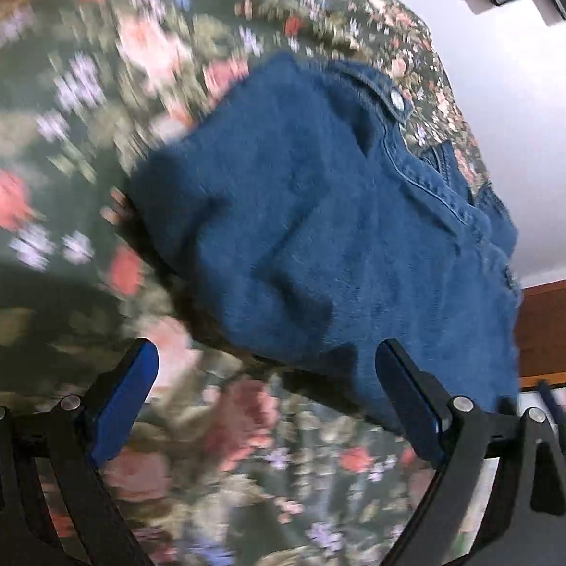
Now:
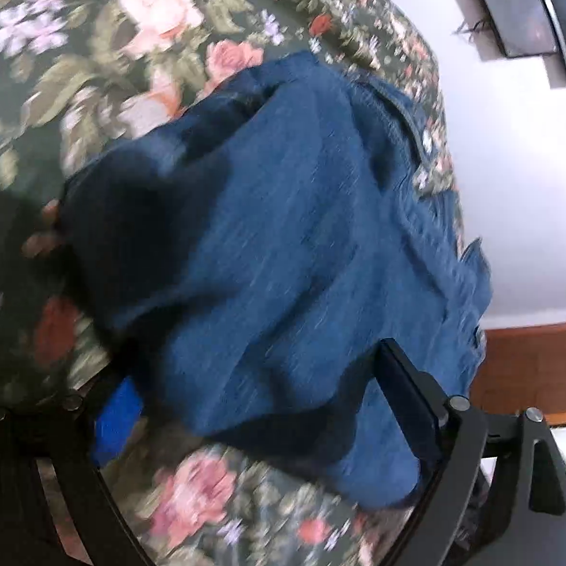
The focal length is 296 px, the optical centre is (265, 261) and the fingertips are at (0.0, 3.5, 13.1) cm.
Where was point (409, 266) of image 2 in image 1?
[412, 210]
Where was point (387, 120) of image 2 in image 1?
[355, 91]
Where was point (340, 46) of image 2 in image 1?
[317, 38]
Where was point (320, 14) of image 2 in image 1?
[289, 18]
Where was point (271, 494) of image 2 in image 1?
[312, 420]
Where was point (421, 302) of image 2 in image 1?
[430, 239]
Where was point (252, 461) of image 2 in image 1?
[293, 389]
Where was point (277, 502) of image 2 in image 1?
[319, 428]
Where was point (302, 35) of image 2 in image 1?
[280, 38]
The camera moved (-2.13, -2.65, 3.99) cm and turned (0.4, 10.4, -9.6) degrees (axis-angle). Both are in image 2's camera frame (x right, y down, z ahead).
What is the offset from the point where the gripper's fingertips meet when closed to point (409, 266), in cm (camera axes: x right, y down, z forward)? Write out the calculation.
Same point in image 1: (412, 210)
Lens distortion: significant, but it mostly cancels in the depth
With the camera's turn undone = (412, 210) rotated by (-0.4, -10.4, 9.6) degrees = (356, 235)
Shift in x = 356 - 409 = -53 px
Pixels from centre = 356 - 265 = 91 px
Depth = (focal length * move right - pixels from centre * move ahead) / shift = (296 * (-2.13) - 91 * 3.99) / (-53) = (-630.48 - 363.09) / (-53) = -993.57 / (-53) = 18.7 cm
Right of the camera ≈ 9.9 cm
Down from the camera ≈ 0.3 cm
Offset = (right, down, depth) - fingertips = (9.9, 0.3, 18.7) - (0.0, 3.5, 13.1) = (9.9, -3.2, 5.6) cm
Between the fingers? no
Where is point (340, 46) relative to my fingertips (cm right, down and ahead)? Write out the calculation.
Same point in image 1: (317, 38)
Lens distortion: too large to triangulate
Estimated depth ≈ 21.0 cm
Right of the camera ≈ 6.8 cm
Down from the camera ≈ -19.6 cm
Offset = (right, down, depth) - fingertips = (6.8, -19.6, 21.0) - (0.0, 3.5, 13.1) = (6.8, -23.1, 7.9) cm
Between the fingers? no
